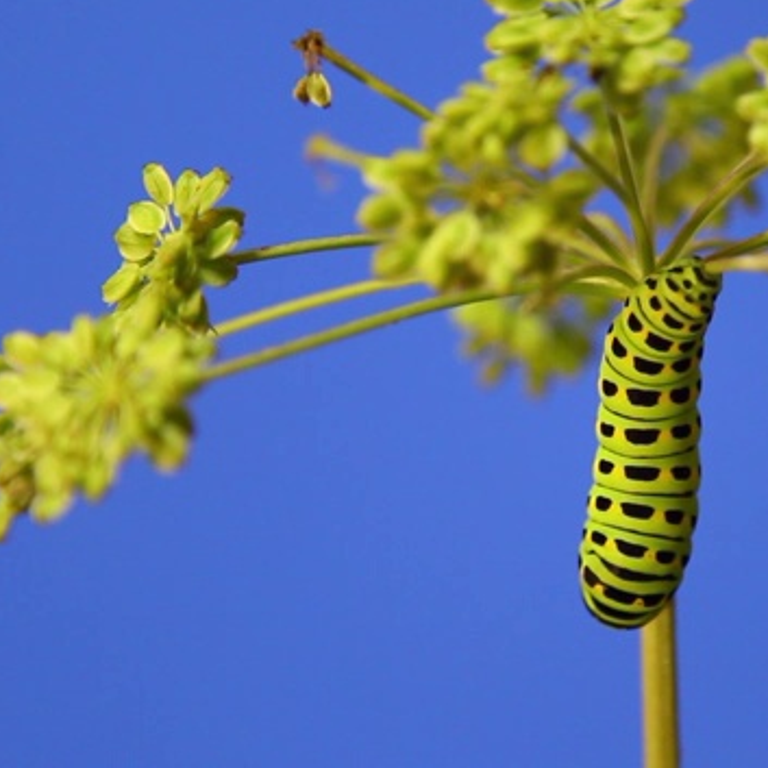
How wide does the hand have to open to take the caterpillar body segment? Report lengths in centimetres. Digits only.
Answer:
1.0
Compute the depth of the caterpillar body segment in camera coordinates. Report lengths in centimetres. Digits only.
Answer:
26.7
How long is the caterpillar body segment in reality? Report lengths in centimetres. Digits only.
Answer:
3.6
